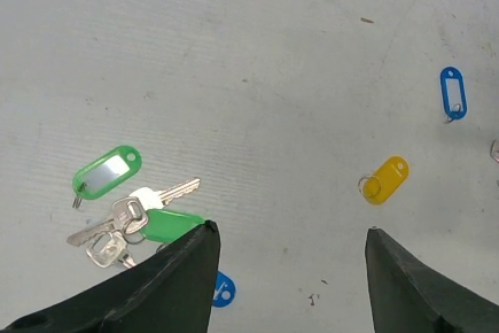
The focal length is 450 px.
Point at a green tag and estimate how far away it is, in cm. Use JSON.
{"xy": [169, 225], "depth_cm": 31.6}
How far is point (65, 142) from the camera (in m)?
0.306
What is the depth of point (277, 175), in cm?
34.5
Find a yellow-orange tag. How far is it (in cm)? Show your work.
Position in the image: (386, 180)
Opposite edges: (377, 169), (394, 191)
Apparent span = sqrt((394 - 377)^2 + (191 - 169)^2) = 28 px
Real span: about 2.3 cm
Depth = focal length * real span / apparent span = 450 * 2.3 / 28 = 37.0 cm
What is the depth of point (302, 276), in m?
0.339
